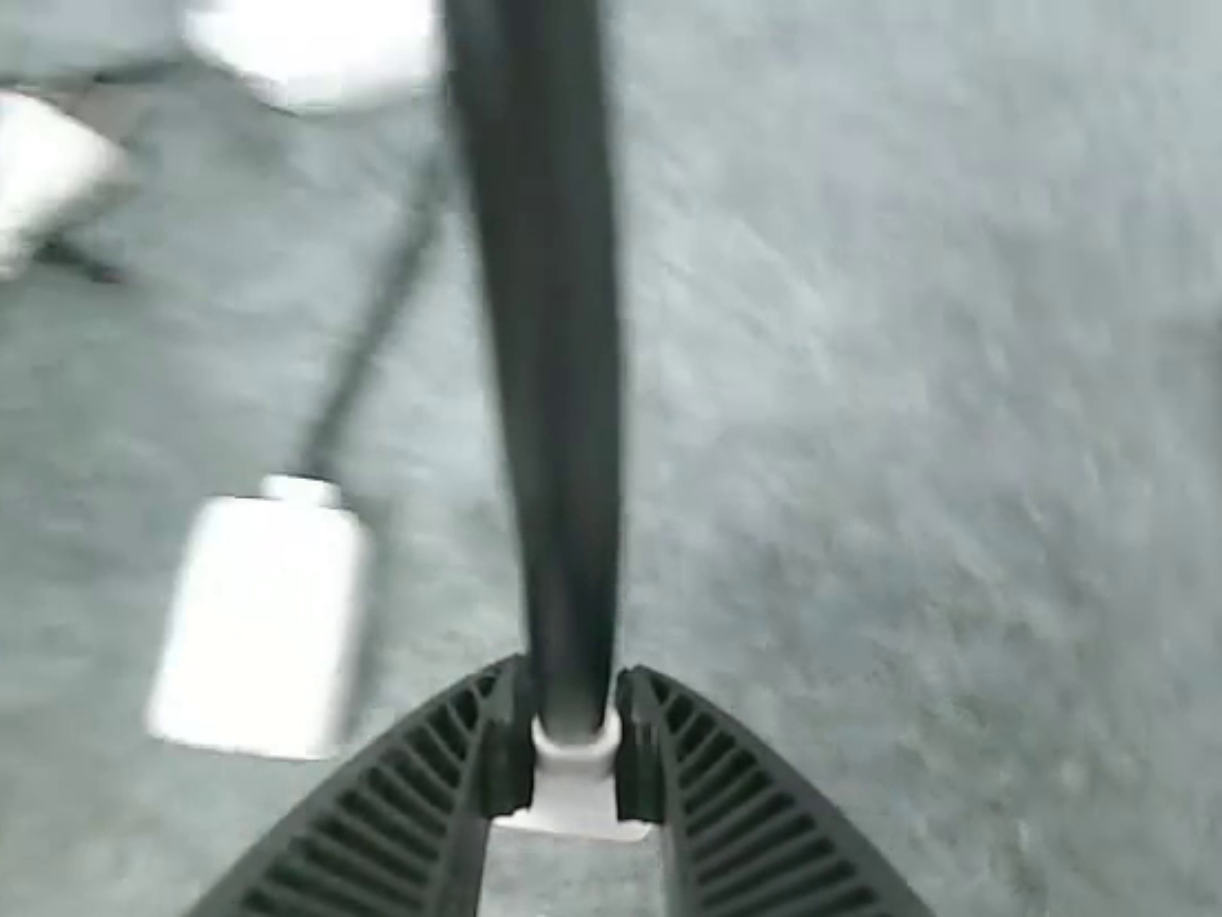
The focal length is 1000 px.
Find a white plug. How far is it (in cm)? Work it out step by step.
Position in the image: (257, 670)
Opposite edges: (242, 751), (287, 476)
Span in the image = sqrt((287 - 242)^2 + (751 - 476)^2) = 279 px
True span ≈ 6.1 cm
Distance = focal length * true span / span in the image = 1000 * 6.1 / 279 = 21.9 cm
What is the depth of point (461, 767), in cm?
10.6
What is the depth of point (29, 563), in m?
0.224
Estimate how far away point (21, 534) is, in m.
0.225
